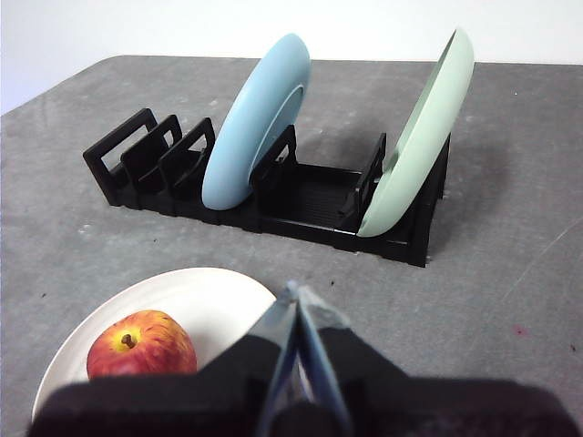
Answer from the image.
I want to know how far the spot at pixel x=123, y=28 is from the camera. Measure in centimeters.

96.0 centimeters.

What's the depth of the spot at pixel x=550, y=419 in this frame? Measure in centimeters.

5.3 centimeters.

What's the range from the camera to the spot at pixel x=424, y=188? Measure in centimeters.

35.1 centimeters.

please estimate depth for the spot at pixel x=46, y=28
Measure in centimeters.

104.1 centimeters.

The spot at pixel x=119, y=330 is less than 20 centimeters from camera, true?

No.

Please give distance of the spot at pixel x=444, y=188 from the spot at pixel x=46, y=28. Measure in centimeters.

108.2 centimeters.

